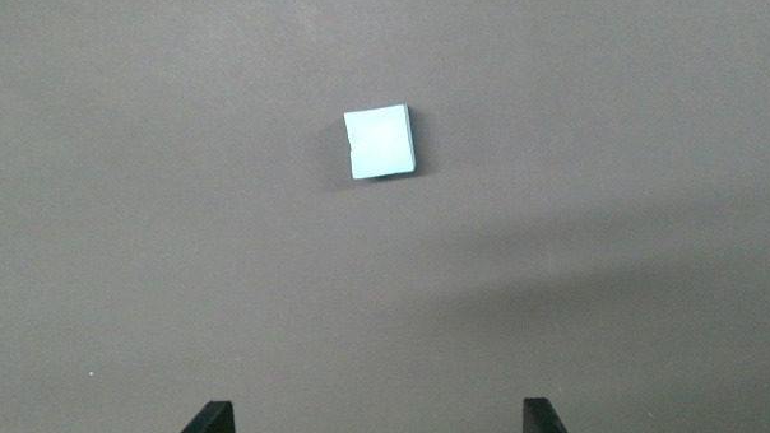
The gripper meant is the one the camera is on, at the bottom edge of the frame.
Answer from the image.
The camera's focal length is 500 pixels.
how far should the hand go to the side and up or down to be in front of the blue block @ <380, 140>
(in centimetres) left 1.9 cm and up 13.3 cm
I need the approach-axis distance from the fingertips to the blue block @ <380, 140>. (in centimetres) 30.8 cm
